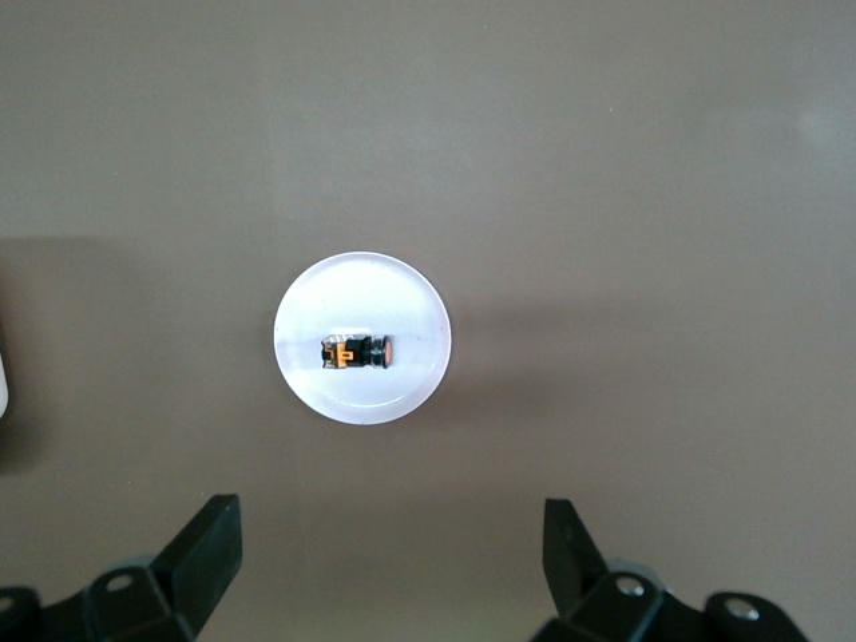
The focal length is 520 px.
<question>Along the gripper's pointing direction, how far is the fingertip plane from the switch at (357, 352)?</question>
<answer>35.9 centimetres more.</answer>
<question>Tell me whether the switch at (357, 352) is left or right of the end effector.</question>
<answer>I'd say left.</answer>
